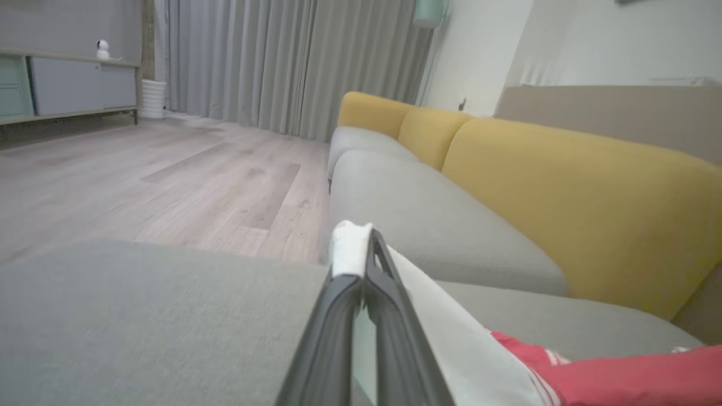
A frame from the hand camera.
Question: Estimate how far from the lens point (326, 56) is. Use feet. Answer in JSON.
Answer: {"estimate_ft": 10.7}

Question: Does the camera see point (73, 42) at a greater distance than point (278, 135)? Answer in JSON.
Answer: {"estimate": false}

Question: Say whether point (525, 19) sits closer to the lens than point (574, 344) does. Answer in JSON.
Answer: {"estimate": false}

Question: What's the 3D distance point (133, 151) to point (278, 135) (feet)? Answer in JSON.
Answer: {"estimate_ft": 5.8}

